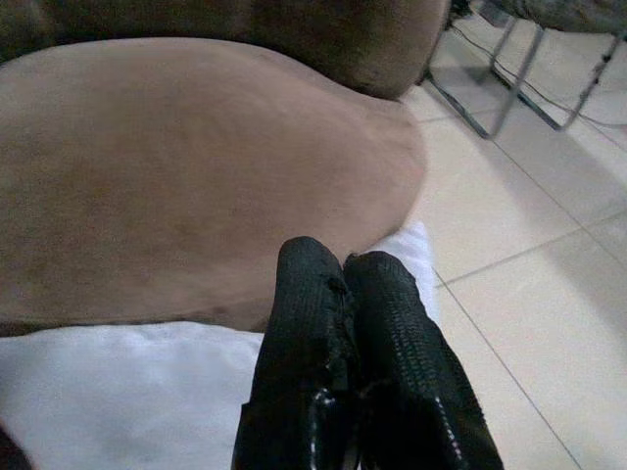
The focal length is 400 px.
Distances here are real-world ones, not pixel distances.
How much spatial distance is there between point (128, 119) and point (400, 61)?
1.387 ft

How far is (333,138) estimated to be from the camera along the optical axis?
21.58 inches

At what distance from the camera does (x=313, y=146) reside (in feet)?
1.73

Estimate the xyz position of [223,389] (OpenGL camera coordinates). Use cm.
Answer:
(-8.5, -15.2, -38.2)

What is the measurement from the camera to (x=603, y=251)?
1114 mm

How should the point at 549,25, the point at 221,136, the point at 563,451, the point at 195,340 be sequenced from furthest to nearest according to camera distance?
1. the point at 549,25
2. the point at 563,451
3. the point at 221,136
4. the point at 195,340

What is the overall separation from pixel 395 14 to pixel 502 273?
0.68 m

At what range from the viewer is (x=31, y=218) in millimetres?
399

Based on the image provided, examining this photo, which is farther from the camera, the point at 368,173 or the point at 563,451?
the point at 563,451

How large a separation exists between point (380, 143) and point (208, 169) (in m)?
0.25

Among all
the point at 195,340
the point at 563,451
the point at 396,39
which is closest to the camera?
the point at 195,340

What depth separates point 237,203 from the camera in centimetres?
45.0

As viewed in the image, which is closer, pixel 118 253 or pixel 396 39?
pixel 118 253

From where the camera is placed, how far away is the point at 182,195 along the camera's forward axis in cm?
43.8

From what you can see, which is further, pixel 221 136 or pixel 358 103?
pixel 358 103

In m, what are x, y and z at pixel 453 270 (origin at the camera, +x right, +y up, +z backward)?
(0.341, -0.097, -0.970)

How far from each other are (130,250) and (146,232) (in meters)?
0.02

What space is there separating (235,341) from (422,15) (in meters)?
0.54

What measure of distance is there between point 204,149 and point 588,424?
89.5 centimetres

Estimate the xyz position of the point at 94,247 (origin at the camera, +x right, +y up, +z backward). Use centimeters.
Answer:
(-21.7, -1.6, -39.8)

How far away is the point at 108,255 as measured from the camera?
39.8cm

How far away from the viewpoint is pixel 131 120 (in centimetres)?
49.0

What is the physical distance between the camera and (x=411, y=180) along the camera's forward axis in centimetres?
56.1
